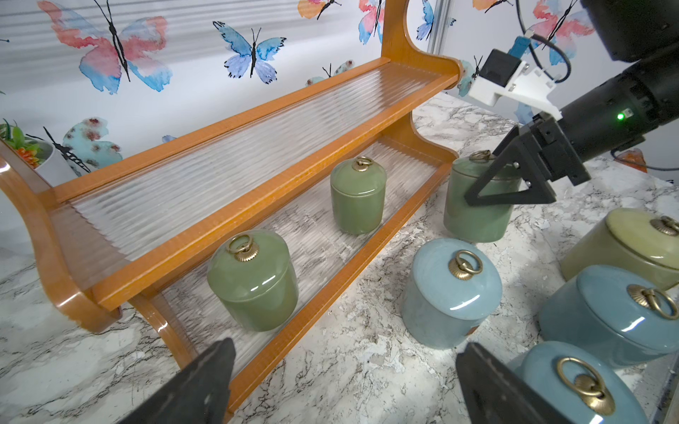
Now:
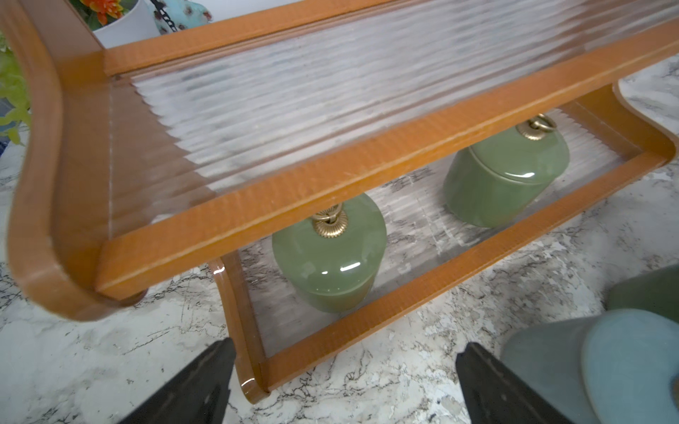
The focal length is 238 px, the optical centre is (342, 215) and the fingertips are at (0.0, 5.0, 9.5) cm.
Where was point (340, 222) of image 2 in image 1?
[253, 249]
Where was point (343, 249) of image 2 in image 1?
[261, 269]
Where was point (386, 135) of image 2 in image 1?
[275, 177]
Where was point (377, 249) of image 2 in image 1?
[287, 265]
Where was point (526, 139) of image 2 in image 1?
[359, 172]
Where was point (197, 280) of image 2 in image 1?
[143, 362]
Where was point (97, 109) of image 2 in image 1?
[60, 221]
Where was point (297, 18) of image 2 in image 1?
[198, 139]
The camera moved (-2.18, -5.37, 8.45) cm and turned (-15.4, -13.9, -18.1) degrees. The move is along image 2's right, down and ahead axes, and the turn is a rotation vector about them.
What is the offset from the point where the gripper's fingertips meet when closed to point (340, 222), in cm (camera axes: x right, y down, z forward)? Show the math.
Same point in image 1: (253, 249)
Lens distortion: small
With the camera's turn undone = (253, 249) rotated by (15.4, 13.9, 18.1) degrees = (317, 166)
Parallax in y = 166 − 222 = -56 px
Pixels from centre = 166 − 215 = -49 px
Depth = (focal length × move down − pixels from centre × move ahead) ÷ parallax = (238 × (-5.37) − (-49) × 8.45) ÷ (-56) = (-1278.06 − (-414.05)) ÷ (-56) = -864.01 ÷ (-56) = 15.4 cm
Right of the camera = (x − centre x) × depth ÷ focal length = (340 − 342) × 15.4 ÷ 238 = -0.1 cm
Down from the camera = (y − centre y) × depth ÷ focal length = (222 − 215) × 15.4 ÷ 238 = 0.5 cm
Offset = (right, down, depth) − fingertips = (-0.1, 0.5, 15.4) − (0.0, 5.0, 9.5) = (-0.1, -4.5, 5.9) cm
Would the fingertips close on that exact spot? no
